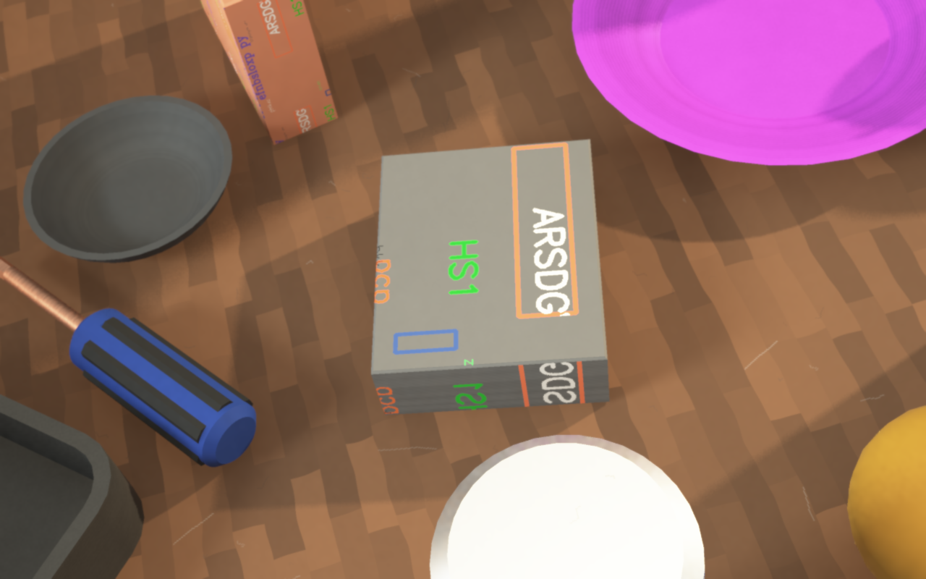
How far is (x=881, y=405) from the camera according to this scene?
0.392 metres

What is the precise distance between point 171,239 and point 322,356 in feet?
0.228

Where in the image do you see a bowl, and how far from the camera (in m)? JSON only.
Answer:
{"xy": [128, 179], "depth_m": 0.482}

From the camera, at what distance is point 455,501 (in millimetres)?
245

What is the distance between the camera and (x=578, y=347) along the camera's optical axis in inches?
15.15

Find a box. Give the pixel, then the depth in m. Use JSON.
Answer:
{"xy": [488, 280], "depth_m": 0.404}

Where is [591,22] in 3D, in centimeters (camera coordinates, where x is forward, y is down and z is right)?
(48.3, -10.5, 5.0)

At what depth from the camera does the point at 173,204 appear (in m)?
0.471

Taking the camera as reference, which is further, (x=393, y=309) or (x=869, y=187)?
(x=869, y=187)

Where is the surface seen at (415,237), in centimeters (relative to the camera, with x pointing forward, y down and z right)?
(41.8, -1.8, -1.6)

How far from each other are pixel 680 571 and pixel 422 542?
16.5 centimetres

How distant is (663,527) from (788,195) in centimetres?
23.7

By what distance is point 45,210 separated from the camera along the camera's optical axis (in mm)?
463

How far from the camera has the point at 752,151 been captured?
1.431 ft

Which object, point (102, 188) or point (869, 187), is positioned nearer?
point (869, 187)

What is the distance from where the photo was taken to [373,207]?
0.464 metres

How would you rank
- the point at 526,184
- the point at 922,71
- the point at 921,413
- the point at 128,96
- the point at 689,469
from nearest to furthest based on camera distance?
the point at 921,413 < the point at 689,469 < the point at 526,184 < the point at 922,71 < the point at 128,96

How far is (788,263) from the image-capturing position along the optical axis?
42.7 cm

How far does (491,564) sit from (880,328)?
0.727ft
